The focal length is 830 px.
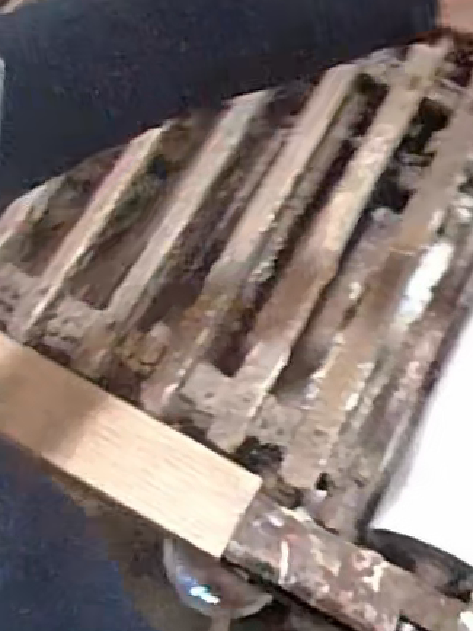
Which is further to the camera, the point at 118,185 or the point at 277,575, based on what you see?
the point at 118,185

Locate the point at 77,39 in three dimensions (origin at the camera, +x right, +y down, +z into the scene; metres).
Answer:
(-0.097, -0.167, 0.510)

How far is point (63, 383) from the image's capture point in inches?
24.98

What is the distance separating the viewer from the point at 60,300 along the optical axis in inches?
28.69

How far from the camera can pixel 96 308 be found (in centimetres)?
73.9

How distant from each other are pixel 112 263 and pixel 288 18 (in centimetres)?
31.2

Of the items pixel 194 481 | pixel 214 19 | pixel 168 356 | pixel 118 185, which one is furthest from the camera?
pixel 118 185

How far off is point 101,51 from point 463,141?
43.1 cm

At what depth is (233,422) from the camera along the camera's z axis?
0.68 meters

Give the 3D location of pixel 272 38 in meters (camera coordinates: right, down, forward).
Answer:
(0.021, -0.166, 0.508)

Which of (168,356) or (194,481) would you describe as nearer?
(194,481)

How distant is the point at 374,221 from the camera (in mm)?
1011

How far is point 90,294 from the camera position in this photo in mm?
737

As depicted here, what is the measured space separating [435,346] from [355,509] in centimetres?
17.2

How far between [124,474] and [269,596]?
665 mm

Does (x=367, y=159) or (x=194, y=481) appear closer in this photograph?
(x=194, y=481)

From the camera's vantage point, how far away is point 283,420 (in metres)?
0.68

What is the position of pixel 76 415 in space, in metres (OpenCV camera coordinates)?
(-0.121, 0.075, 0.623)

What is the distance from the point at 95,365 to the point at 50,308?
6.7cm

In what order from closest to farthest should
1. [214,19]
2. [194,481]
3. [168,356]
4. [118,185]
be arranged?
[214,19]
[194,481]
[168,356]
[118,185]

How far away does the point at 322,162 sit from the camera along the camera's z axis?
0.86 metres

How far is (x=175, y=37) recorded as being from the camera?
0.50 meters

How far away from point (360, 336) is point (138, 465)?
0.24m
